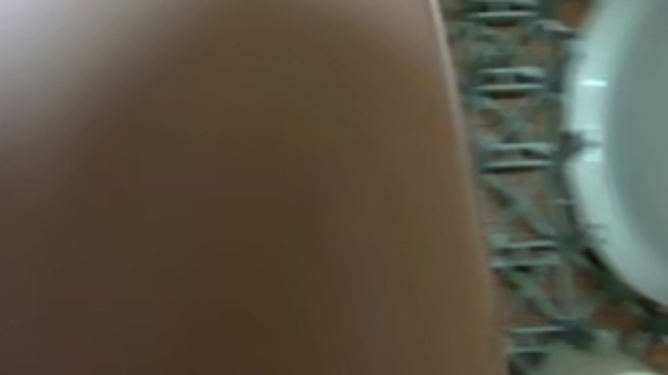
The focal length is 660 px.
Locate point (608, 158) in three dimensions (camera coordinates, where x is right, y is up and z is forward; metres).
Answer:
(0.160, 0.017, 0.367)

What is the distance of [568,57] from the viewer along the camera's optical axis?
421mm

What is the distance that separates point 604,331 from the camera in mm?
401

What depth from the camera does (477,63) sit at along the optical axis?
431 millimetres

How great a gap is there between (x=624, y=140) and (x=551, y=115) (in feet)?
0.221

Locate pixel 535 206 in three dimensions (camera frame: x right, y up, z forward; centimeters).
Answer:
(13.1, -1.2, 41.5)

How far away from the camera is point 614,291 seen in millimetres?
402

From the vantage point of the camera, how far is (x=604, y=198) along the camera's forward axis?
1.206 ft

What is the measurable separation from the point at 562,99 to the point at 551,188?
0.060 meters

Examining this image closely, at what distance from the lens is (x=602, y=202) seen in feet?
1.205

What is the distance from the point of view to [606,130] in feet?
1.205

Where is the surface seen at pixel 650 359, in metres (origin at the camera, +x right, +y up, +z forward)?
(0.198, -0.108, 0.400)

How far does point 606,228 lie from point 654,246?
2.9 centimetres

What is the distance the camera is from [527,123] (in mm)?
423

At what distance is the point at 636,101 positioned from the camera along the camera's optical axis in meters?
0.353
